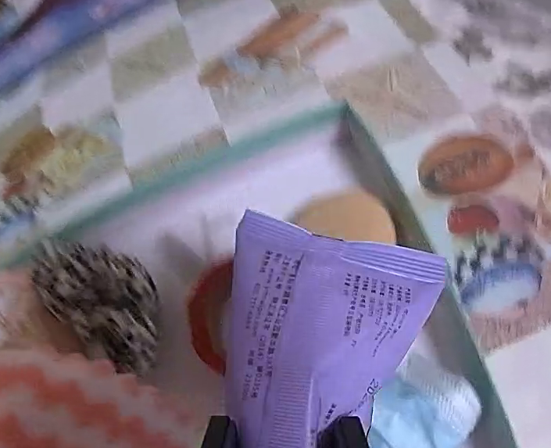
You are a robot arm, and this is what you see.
Tell me how far into the scene the point at (120, 388) sits, measured from the camera.
145 mm

Depth of the point at (62, 122) minus depth of the point at (521, 86)?
89 mm

Report the depth value at the point at (352, 274).
122 mm

Compute the norm of the vector from the point at (62, 122) to the point at (352, 274).
301 mm

